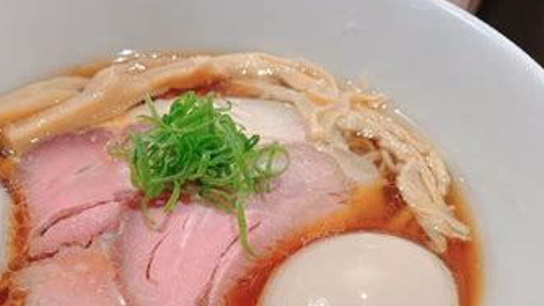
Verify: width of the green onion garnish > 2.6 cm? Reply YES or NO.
YES
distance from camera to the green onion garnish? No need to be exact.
28 cm
